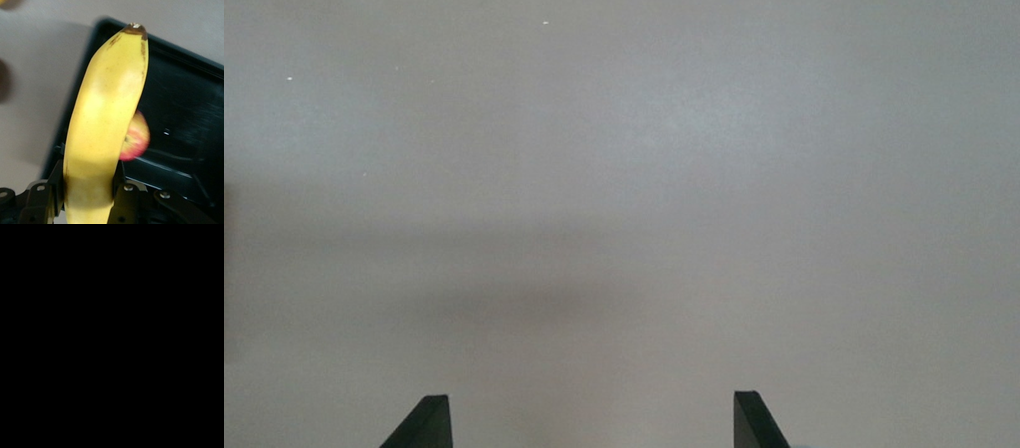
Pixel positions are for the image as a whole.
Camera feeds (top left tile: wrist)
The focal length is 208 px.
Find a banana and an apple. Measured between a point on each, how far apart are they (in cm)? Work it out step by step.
Banana: pixel (101, 125), depth ≈ 12.2 cm
Apple: pixel (139, 140), depth ≈ 27.3 cm
Difference across the image ≈ 6.2 cm
Depth difference = 27.3 - 12.2 = 15.1 cm
Straight-line distance = sqrt(difference across the image^2 + depth difference^2) = sqrt(6.2^2 + 15.1^2) = 16.3 cm
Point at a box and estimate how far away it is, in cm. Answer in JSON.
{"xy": [208, 109], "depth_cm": 32.4}
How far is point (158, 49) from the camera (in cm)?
29.5
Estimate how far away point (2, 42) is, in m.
0.31
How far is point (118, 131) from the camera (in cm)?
12.4
